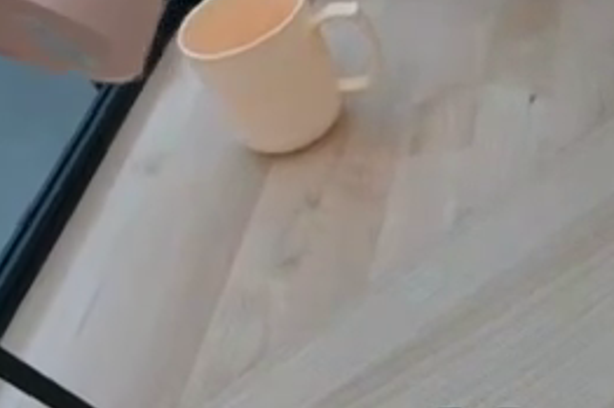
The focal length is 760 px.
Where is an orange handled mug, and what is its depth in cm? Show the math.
Pixel: (270, 57)
Endpoints: (218, 97), (357, 5)
Apparent size = √((357 - 218)² + (97 - 5)²) = 167 px
True size ≈ 10.3 cm
Depth = focal length × true size / apparent size = 760 × 10.3 / 167 = 46.9 cm
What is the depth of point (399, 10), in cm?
59.0
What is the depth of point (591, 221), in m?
0.349
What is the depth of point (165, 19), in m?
0.679
